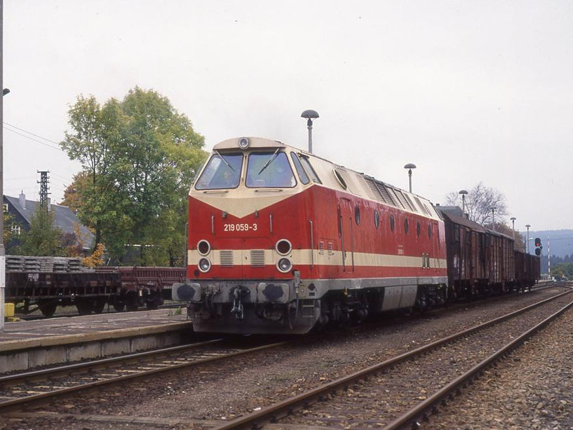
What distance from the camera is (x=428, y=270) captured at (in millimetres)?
21486

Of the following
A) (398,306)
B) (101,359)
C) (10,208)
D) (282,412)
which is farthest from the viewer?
(10,208)

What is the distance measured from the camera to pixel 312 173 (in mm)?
13891

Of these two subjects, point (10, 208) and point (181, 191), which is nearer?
point (181, 191)

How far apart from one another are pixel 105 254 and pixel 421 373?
109ft

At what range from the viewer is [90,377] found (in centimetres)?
993

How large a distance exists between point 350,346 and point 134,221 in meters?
27.1

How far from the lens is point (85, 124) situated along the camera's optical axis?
128ft

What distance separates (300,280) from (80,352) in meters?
4.07

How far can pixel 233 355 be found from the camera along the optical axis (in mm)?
11903

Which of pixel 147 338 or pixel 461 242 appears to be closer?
pixel 147 338

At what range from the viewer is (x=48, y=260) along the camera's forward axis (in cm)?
2611

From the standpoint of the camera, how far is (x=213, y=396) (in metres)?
8.71

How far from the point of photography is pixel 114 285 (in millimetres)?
27603

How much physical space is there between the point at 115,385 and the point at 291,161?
600cm

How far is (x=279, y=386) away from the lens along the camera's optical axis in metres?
9.37

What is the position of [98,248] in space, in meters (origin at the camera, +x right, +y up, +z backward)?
(-10.37, -1.85, -38.43)

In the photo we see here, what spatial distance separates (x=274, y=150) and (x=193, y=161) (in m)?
30.6

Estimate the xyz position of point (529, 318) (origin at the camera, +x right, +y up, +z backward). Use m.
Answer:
(7.41, -3.16, -21.23)

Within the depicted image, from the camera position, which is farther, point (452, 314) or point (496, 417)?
point (452, 314)

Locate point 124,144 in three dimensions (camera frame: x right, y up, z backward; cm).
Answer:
(-913, 396, -3931)

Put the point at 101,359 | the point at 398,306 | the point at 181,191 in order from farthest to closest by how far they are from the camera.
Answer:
the point at 181,191 > the point at 398,306 > the point at 101,359

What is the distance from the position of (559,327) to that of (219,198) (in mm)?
10292
